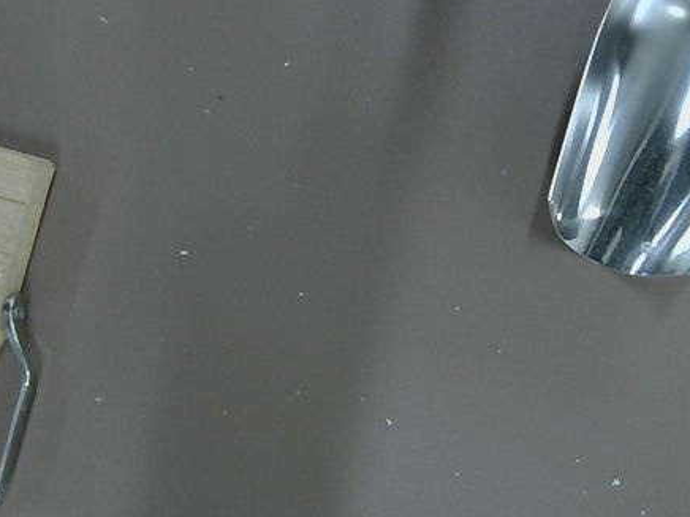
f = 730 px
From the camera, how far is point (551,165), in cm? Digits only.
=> 32.2
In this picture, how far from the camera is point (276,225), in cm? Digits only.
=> 33.3
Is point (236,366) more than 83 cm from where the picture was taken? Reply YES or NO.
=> NO
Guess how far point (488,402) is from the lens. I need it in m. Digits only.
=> 0.327
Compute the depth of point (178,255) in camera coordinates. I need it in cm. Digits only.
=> 33.7
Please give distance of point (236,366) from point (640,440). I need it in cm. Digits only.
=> 18.3
